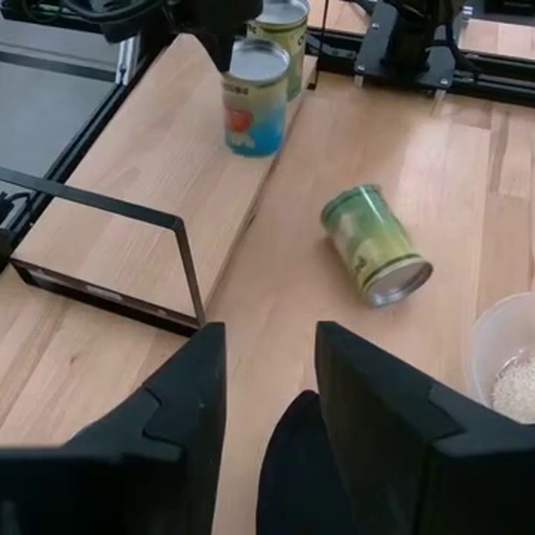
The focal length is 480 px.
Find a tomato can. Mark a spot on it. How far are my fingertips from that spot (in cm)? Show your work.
Where the fingertips would meet: pixel (276, 349), depth: about 10.9 cm
Tomato can: pixel (256, 76), depth: about 45.1 cm
Ahead = object depth - fingertip depth = 45.1 - 10.9 = 34.2 cm
Right of the fingertips: about 1.5 cm
Down from the fingertips: about -19.7 cm
Straight-line distance = sqrt(ahead^2 + right^2 + down^2) = sqrt(34.2^2 + 1.5^2 + (-19.7)^2) = 39.5 cm
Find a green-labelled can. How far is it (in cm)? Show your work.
Pixel: (388, 268)
Opposite edges: (338, 194), (407, 295)
Apparent size = sqrt((407 - 338)^2 + (295 - 194)^2) = 122 px
Actual size: about 11.5 cm
Distance from the camera = focal length * actual size / apparent size = 480 * 11.5 / 122 = 45.2 cm
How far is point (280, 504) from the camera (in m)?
0.294
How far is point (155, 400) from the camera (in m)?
0.068
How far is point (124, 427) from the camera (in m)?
0.061
